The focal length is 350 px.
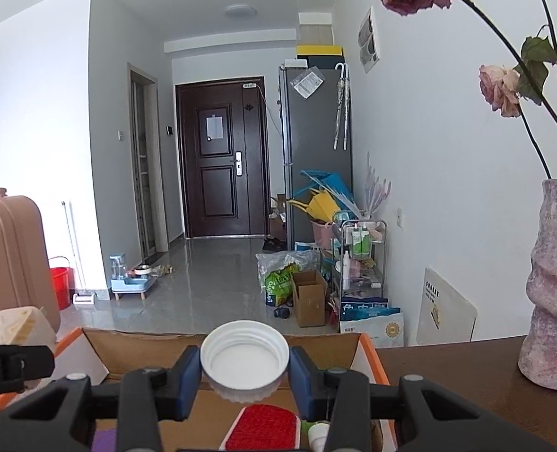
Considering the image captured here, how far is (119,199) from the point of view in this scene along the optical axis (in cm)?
289.1

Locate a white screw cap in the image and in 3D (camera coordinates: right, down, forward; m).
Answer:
(244,359), at (-0.013, 0.050, 0.126)

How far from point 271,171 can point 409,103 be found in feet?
10.536

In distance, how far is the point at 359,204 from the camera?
2.566 meters

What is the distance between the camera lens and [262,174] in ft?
15.018

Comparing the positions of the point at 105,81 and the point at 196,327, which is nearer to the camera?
the point at 196,327

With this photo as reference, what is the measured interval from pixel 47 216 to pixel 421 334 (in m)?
2.757

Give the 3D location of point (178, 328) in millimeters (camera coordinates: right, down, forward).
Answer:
(-650, 663, 2151)

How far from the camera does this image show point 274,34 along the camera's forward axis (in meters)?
3.937

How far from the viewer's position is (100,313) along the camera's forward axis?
2.365 metres

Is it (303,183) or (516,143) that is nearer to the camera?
(516,143)

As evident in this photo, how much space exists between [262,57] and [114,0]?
2119 millimetres

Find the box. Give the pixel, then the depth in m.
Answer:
[368,355], 0.311 m

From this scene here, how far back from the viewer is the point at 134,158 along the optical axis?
3285 millimetres

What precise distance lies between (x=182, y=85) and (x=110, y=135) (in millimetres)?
1992

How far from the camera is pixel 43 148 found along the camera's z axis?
232.3 cm

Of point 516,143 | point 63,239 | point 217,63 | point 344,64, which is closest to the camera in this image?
point 516,143

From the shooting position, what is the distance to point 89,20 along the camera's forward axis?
84.90 inches

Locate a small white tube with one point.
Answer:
[319,436]

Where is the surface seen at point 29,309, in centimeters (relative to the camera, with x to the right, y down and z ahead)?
(-14.5, 4.5, 16.3)
